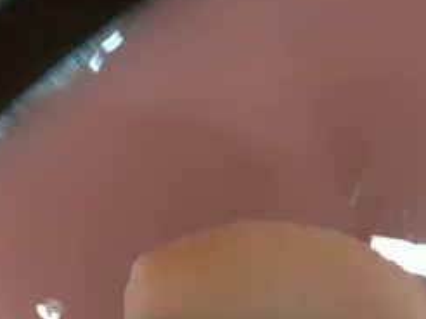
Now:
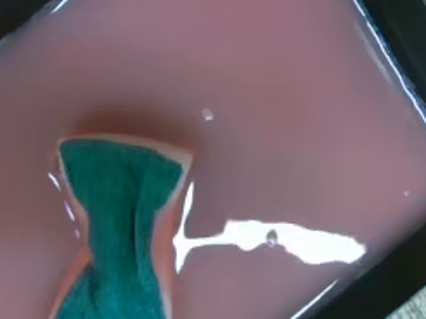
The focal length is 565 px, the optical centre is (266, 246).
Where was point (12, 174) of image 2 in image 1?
[119, 240]
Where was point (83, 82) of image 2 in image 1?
[236, 94]
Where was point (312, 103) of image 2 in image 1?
out of view
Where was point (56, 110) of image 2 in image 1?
[190, 139]
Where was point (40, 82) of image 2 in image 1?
[168, 94]
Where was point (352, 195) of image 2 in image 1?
out of view
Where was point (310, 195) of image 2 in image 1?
out of view
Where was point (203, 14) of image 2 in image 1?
out of view
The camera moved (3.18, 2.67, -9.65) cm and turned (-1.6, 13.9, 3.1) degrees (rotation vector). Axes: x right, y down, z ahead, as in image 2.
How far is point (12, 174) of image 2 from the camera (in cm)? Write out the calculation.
Same point in image 1: (119, 240)
Lens distortion: small
Corrected for the turn = (119, 240) rotated by (1.6, -13.9, -3.1) degrees = (-41, 235)
Shift in y = 235 − 174 = 61 px
Pixels from centre = 235 − 246 = -11 px
Depth = (focal length × move down − pixels from centre × move ahead) ÷ shift = (565 × 2.67 − (-11) × (-9.65)) ÷ 61 = (1508.55 − 106.15) ÷ 61 = 1402.4 ÷ 61 = 23.0 cm
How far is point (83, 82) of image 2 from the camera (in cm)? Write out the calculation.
Same point in image 1: (236, 94)
Lens distortion: small
Corrected for the turn = (236, 94) rotated by (1.6, -13.9, -3.1) degrees = (84, 75)
Shift in y = 75 − 82 = -7 px, too small to triangulate
Estimated depth ≈ 22.4 cm
